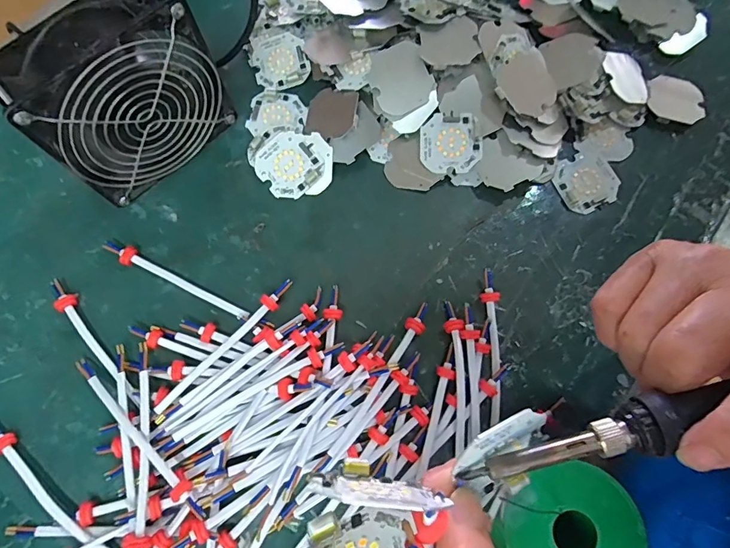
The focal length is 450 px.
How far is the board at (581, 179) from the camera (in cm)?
35.0
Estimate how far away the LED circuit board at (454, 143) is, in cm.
34.5
